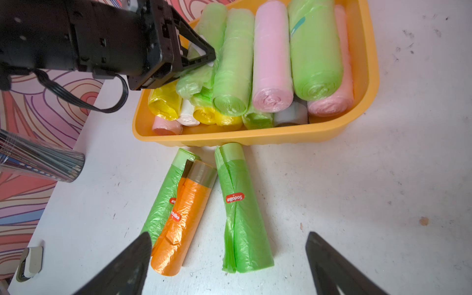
Where is the shallow orange-yellow plastic storage box @ [325, 128] relative to the pale green roll @ [233, 78] in the image, left or right? right
so is the red label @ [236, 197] more than 78mm from the fingertips in a straight line or what? yes
which direction does the orange roll @ [174, 240] need to be dragged to reach the shallow orange-yellow plastic storage box @ [325, 128], right or left? right
Answer up or down. In the frame, which way is the orange roll @ [174, 240] from the pale green roll @ [233, 78]? down
In this photo, which way must the shallow orange-yellow plastic storage box @ [325, 128] travel vertically to reach the orange roll @ [174, 240]: up or down? down
